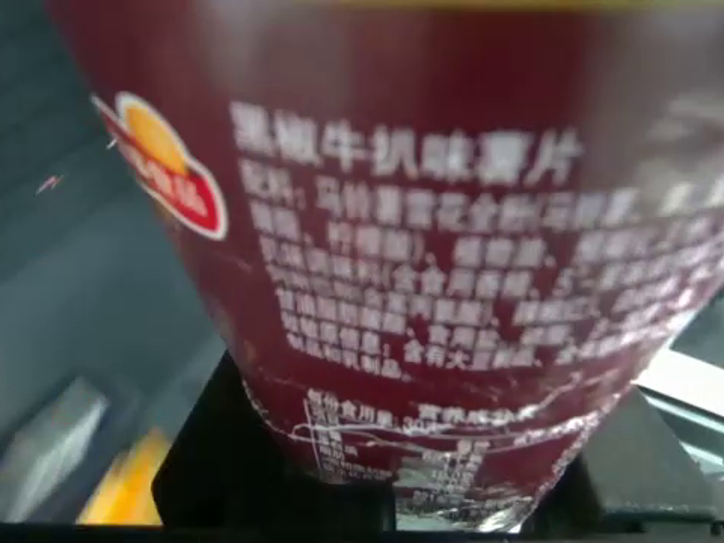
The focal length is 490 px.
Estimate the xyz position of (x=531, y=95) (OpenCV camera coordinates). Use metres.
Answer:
(0.011, -0.011, 0.032)

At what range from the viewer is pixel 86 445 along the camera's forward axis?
272 mm

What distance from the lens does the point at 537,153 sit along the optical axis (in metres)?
0.04

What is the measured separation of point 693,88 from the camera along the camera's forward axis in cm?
3.3

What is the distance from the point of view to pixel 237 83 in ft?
0.12

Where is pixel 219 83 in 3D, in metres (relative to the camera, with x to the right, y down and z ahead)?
(-0.010, -0.013, 0.036)

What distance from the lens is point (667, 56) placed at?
0.03 m

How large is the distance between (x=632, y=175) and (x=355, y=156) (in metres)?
0.02

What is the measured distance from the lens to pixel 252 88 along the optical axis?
3.5 cm

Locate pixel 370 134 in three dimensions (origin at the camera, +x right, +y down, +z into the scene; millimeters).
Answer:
(1, -10, 35)

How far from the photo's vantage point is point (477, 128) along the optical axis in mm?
34

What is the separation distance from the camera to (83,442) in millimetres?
273

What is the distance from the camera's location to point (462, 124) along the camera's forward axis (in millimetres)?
34

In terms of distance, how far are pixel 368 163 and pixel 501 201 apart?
0.035ft
